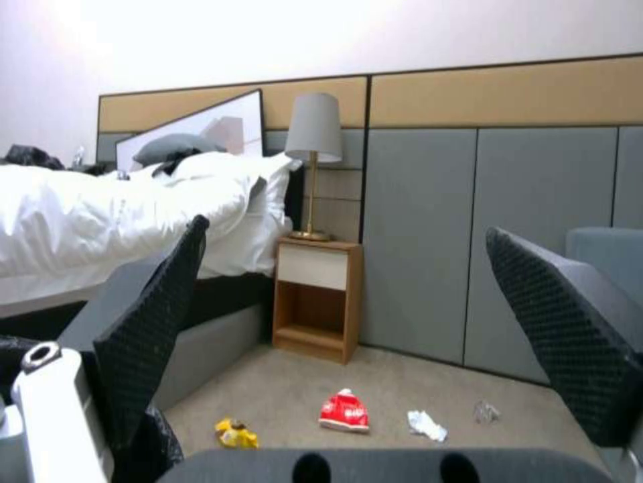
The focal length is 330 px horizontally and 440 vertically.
Which is nearer to the camera, would you say: point (514, 80) or point (180, 54)? Tell me briefly. -> Point (514, 80) sits closer.
quick check: point (487, 409) or point (321, 40) closer to cam? Tell me briefly. -> I'd say point (487, 409).
Depth ordering question: point (426, 78) in front of point (23, 257) relative to the camera? Reply YES or NO. -> NO.
How much distance separates the camera from point (476, 147)? Tell me briefly. -> Close to 1.59 metres.
